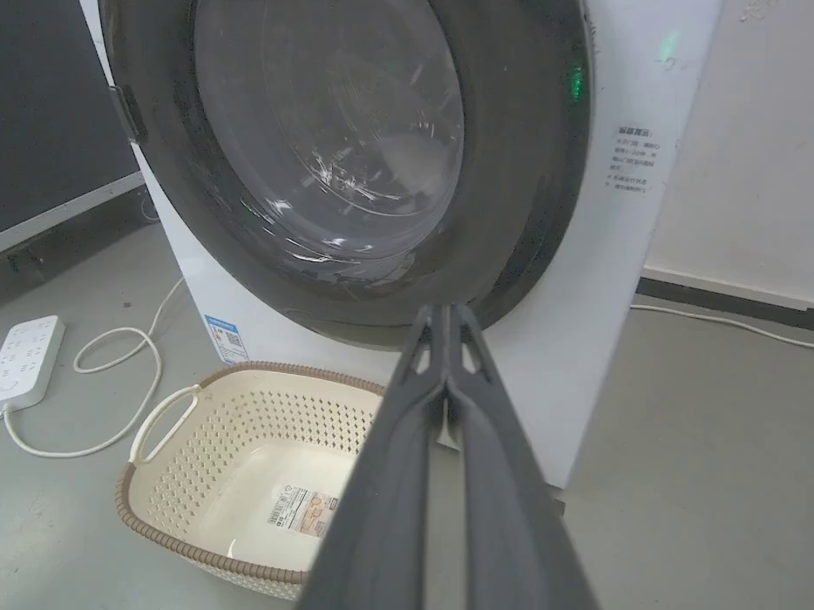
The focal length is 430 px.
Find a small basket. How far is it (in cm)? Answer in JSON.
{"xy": [230, 493], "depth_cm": 59.0}
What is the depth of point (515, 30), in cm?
26.2
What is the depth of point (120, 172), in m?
1.11
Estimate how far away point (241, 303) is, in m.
0.62
